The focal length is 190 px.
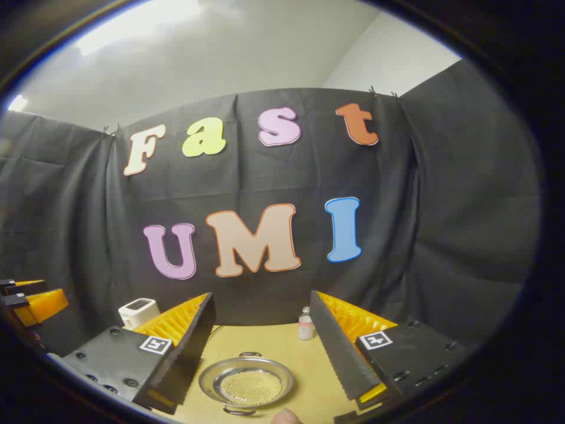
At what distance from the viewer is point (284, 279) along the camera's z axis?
791mm

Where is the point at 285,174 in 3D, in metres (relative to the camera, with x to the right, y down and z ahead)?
(0.016, -0.189, 0.816)

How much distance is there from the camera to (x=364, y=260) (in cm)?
80.4

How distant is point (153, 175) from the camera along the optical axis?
0.750m

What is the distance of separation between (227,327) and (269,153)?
0.992m

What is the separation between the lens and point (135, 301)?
0.632m

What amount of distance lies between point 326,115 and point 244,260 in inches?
35.52

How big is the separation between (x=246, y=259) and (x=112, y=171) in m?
0.931

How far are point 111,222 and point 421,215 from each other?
158.5 centimetres

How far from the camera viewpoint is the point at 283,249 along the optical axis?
79.1 centimetres

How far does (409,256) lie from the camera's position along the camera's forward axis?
80.9cm

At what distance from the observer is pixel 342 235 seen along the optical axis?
809 mm

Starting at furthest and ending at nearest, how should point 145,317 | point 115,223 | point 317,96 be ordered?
point 317,96
point 115,223
point 145,317

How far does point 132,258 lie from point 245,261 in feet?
1.884

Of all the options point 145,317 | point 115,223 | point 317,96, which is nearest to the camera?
point 145,317

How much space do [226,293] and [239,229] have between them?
0.354 metres

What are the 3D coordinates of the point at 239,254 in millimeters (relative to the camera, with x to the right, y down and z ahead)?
(-185, 210, 781)

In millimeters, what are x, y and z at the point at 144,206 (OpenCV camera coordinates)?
(-654, -35, 726)

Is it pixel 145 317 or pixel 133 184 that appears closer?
pixel 145 317

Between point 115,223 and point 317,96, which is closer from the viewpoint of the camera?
point 115,223

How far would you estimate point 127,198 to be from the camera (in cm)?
68.8

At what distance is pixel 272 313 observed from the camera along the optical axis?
785 mm

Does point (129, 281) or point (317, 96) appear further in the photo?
point (317, 96)
